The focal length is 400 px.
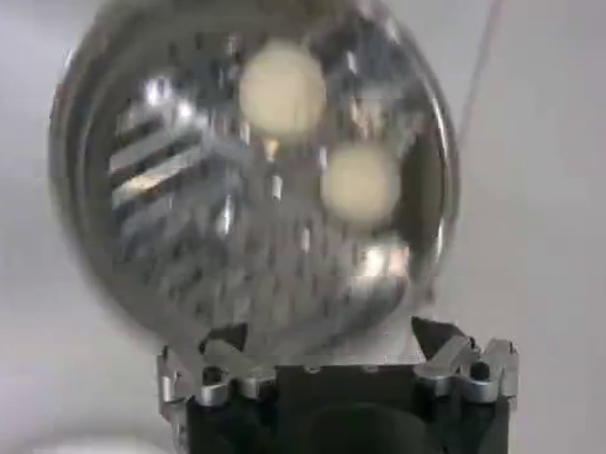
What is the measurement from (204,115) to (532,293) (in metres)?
0.38

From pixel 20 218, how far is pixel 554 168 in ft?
1.90

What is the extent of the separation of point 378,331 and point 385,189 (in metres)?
0.12

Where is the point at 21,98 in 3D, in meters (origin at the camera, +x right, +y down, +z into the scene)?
(-0.289, -0.132, 0.418)

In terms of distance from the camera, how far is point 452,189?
0.31 metres

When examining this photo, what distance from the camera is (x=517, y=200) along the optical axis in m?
0.48

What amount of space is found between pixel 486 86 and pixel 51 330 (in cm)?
64.2

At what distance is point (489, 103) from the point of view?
583 mm

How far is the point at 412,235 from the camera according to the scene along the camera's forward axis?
325 millimetres

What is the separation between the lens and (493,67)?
59.8 centimetres

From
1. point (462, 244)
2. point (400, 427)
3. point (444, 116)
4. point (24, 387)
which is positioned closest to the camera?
point (400, 427)

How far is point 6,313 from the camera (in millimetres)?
398

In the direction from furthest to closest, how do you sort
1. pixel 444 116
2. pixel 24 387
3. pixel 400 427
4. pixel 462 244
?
pixel 462 244
pixel 24 387
pixel 444 116
pixel 400 427

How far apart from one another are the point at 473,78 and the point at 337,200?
0.40m

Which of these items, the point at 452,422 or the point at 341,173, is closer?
the point at 452,422

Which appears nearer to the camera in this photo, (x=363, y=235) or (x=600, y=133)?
(x=363, y=235)

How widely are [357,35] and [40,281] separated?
38.1cm

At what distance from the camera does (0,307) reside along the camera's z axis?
1.303 feet

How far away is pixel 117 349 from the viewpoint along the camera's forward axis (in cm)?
42.6

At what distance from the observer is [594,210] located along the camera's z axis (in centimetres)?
42.6

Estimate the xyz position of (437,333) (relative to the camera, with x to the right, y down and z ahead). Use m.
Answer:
(0.054, 0.042, 0.158)

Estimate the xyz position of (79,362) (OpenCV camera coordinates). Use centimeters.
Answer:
(-22.9, 13.9, 41.4)

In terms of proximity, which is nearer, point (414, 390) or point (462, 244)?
point (414, 390)
